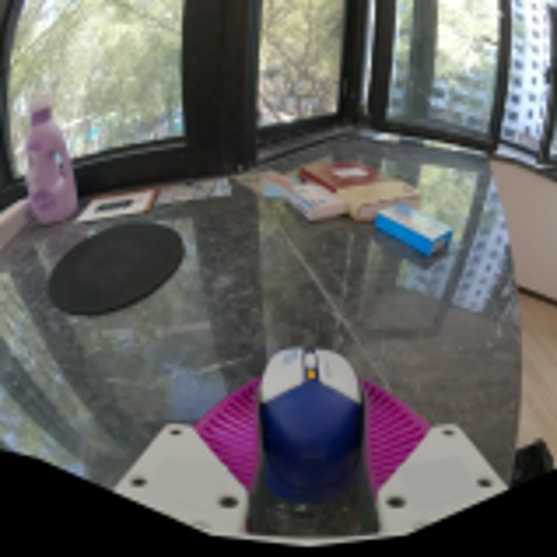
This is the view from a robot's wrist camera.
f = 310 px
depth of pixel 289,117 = 33.2 inches.
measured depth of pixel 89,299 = 12.6 inches.
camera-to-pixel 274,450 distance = 4.6 inches.
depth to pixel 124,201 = 21.6 inches.
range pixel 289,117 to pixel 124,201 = 22.1 inches.
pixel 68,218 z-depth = 20.1 inches.
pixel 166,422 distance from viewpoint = 8.3 inches.
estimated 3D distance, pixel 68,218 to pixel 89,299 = 12.3 inches.
